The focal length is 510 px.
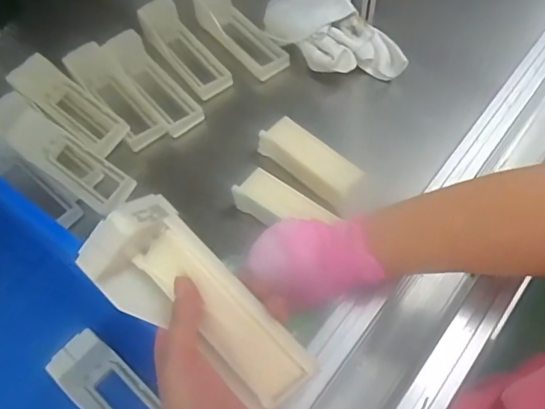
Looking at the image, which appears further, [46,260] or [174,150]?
[174,150]

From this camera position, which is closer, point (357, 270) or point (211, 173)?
point (357, 270)

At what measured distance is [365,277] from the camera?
0.382 meters

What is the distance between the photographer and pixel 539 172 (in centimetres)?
35.4

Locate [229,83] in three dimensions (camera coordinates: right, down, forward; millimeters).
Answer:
(-59, -165, 701)

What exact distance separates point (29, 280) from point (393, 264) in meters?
0.424

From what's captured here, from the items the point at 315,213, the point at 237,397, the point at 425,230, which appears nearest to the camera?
the point at 237,397

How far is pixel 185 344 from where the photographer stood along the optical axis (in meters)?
0.313

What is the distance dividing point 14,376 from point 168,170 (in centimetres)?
28.6

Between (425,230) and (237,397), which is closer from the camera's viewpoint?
(237,397)

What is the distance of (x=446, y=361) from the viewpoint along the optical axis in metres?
0.387

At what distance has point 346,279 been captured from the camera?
1.258 ft

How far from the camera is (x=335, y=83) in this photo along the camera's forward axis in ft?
2.316

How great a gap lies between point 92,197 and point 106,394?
216mm

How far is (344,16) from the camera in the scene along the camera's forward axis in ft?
2.228

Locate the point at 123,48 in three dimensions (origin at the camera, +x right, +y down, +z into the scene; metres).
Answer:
(-0.203, -0.212, 0.698)

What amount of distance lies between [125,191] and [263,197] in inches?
6.06

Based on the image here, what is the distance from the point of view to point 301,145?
604mm

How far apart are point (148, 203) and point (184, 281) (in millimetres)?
55

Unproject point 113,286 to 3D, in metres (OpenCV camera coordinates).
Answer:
(-0.100, 0.051, 0.322)

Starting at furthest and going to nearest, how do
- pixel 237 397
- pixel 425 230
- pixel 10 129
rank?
pixel 10 129 > pixel 425 230 > pixel 237 397

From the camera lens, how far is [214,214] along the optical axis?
612mm

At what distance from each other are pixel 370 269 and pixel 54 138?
1.438ft
